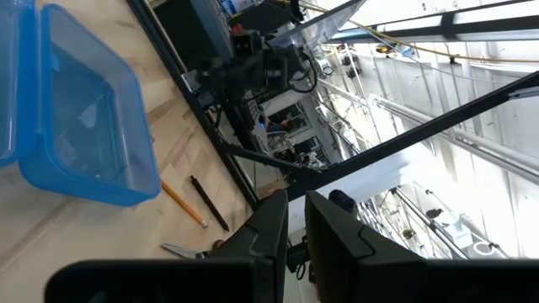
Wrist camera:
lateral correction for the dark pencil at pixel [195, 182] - left: 5 in
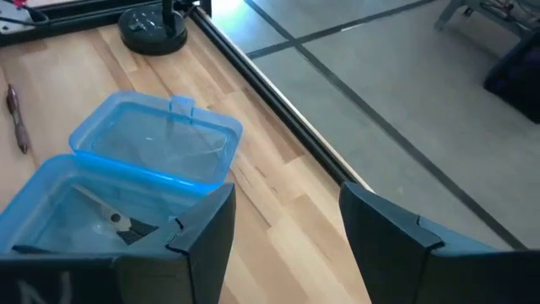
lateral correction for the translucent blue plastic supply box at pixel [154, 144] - left: 7 in
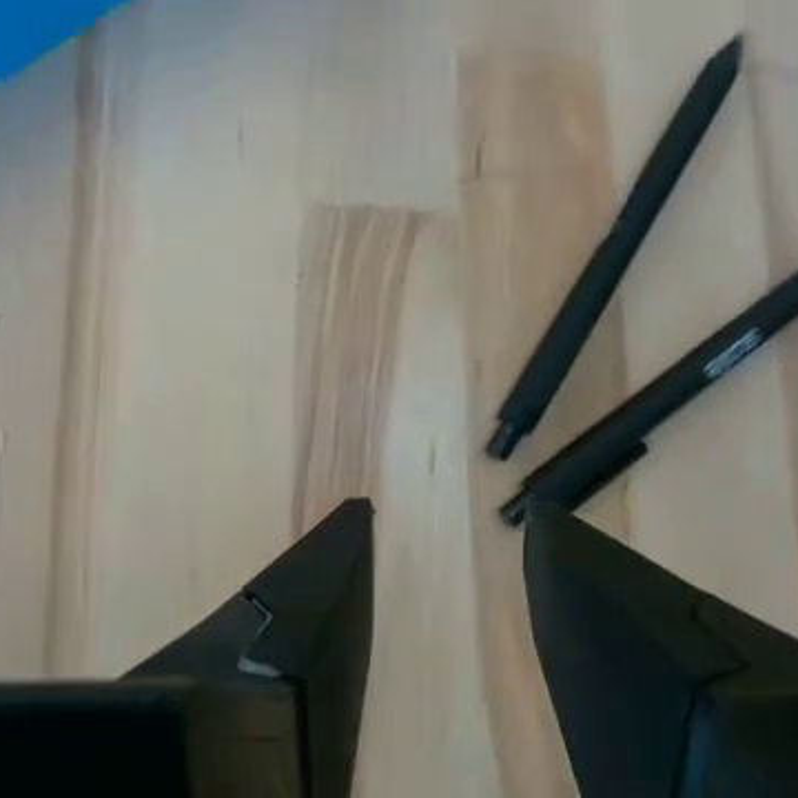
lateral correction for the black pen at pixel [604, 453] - right: 2 in
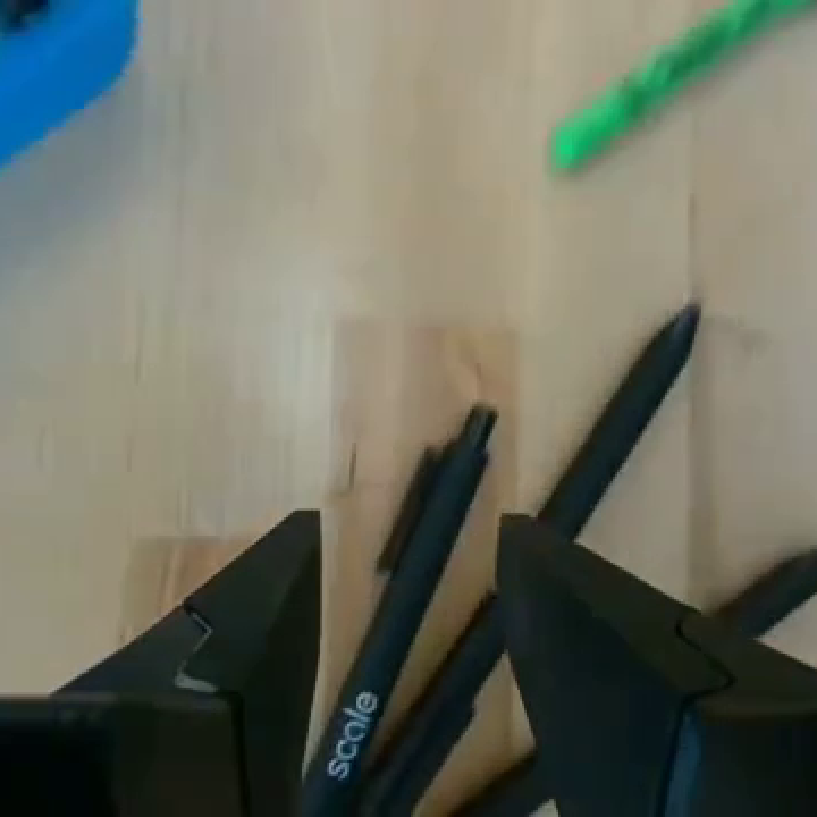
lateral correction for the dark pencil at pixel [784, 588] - right: 4 in
